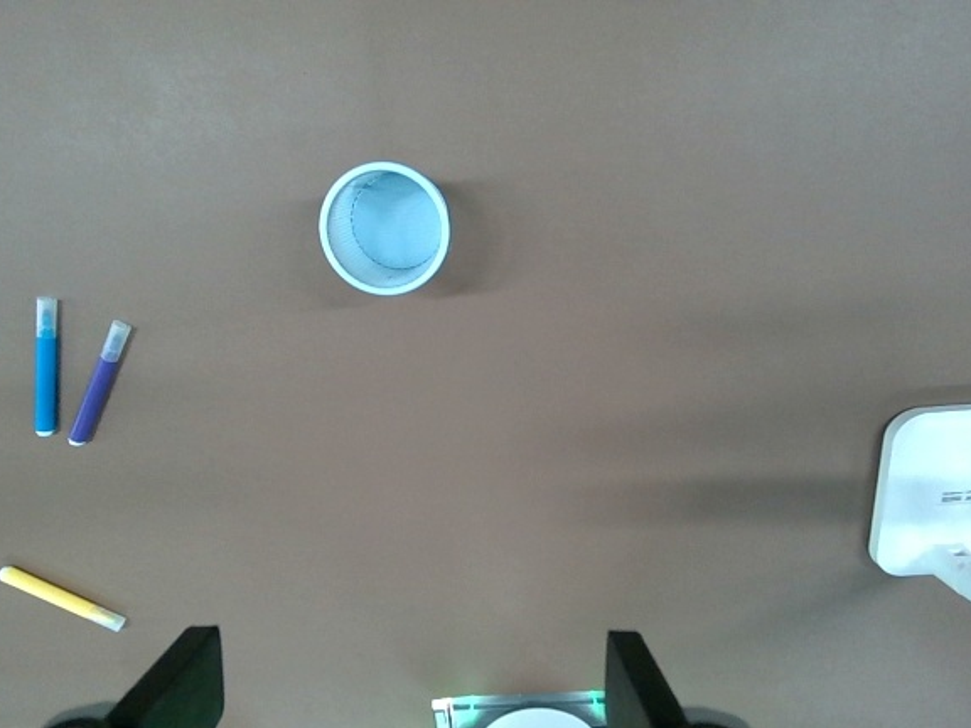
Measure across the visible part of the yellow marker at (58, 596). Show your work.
True size ≈ 13.6 cm
Edges: (0, 570), (124, 626)
Size in pixels = √((124 − 0)² + (626 − 570)²) = 136 px
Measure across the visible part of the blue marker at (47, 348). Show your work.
True size ≈ 13.1 cm
Edges: (47, 297), (47, 435)
Size in pixels = 435 − 297 = 138 px
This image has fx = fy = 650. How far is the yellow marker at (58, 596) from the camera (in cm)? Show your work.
Distance from the camera = focal length × true size ÷ size in pixels = 650 × 13.6 ÷ 136 = 65.0 cm
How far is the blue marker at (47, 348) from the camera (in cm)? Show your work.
Distance from the camera = focal length × true size ÷ size in pixels = 650 × 13.1 ÷ 138 = 61.7 cm
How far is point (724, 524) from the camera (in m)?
0.631
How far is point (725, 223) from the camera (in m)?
0.537
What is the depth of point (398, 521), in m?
0.640
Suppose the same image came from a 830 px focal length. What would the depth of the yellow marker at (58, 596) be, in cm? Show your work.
Distance from the camera = focal length × true size ÷ size in pixels = 830 × 13.6 ÷ 136 = 83.0 cm
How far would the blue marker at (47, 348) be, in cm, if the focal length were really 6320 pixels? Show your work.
Distance from the camera = focal length × true size ÷ size in pixels = 6320 × 13.1 ÷ 138 = 599.9 cm
